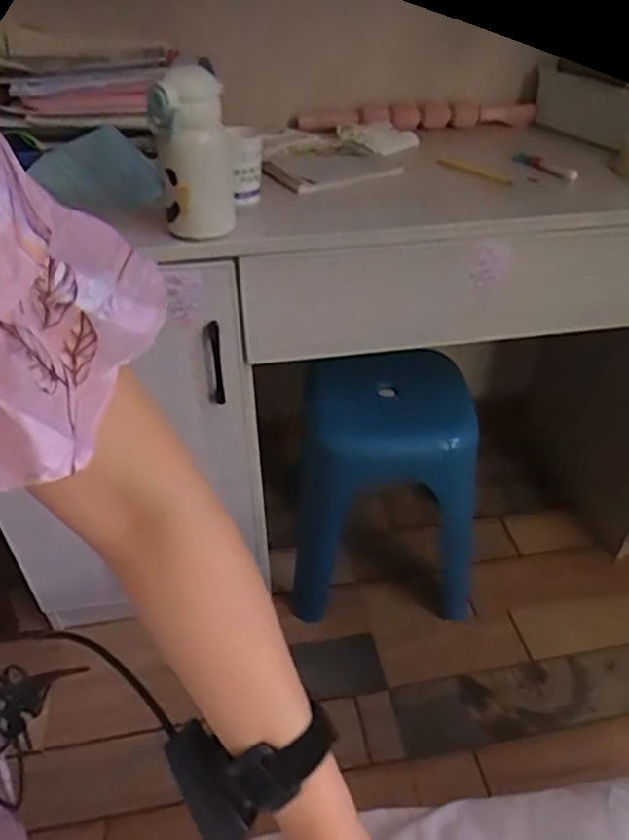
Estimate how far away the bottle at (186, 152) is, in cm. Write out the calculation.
Edges: (178, 65), (207, 239)
Real span ≈ 20.9 cm
Apparent span = √((207 - 178)² + (239 - 65)²) = 176 px
Focal length ≈ 610 px
Depth = focal length × real span / apparent span = 610 × 20.9 / 176 = 72.4 cm
